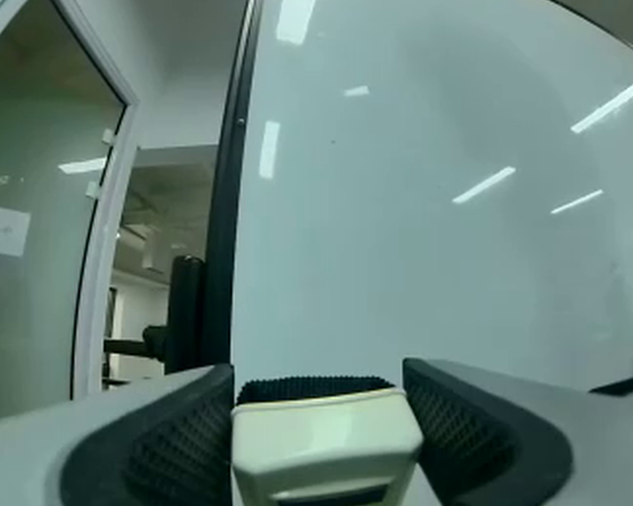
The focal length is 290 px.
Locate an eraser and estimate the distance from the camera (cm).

<325, 481>, 6 centimeters

